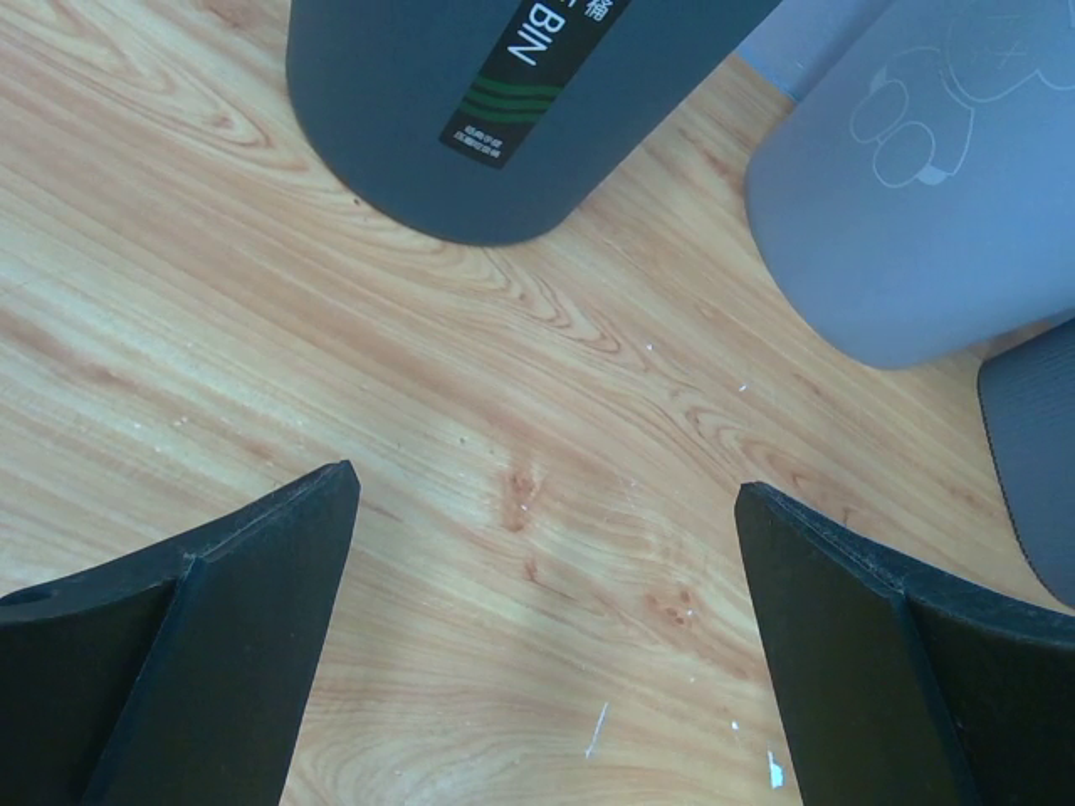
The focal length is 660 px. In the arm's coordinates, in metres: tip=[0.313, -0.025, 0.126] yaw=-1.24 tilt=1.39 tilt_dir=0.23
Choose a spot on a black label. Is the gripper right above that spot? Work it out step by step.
Black label: pixel (550, 37)
Going straight down, the gripper lands at: (397, 586)
Offset right in the picture ≈ -0.010 m (as if seen from straight overhead; perspective puts the point's pixel right of the landing spot)
Offset up in the picture ≈ 0.142 m
Picture right, in the arm's axes = (cos(yaw), sin(yaw)) = (cos(-1.24), sin(-1.24)) = (0.325, -0.946)
Picture up, in the arm's axes = (-sin(yaw), cos(yaw)) = (0.946, 0.325)
Move = offset right * picture right + offset up * picture up = -0.010 * (0.325, -0.946) + 0.142 * (0.946, 0.325) = (0.131, 0.056) m
New position = tip + move = (0.313, -0.025) + (0.131, 0.056) = (0.444, 0.031) m
Length of the move = sqrt(0.131^2 + 0.056^2) = 0.142 m
Lined up (within 0.02 m)? 0.142 >= 0.02, so no
